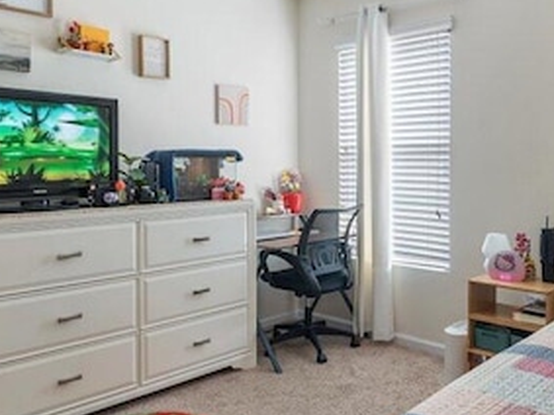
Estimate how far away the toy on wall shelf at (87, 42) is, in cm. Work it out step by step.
Endpoints: (56, 39), (117, 52)
Actual size ≈ 35.5 cm
Size in the image = √((117 - 56)² + (52 - 39)²) = 62 px
Focal length ≈ 560 px
Distance from the camera = focal length × actual size / size in the image = 560 × 35.5 / 62 = 320.6 cm
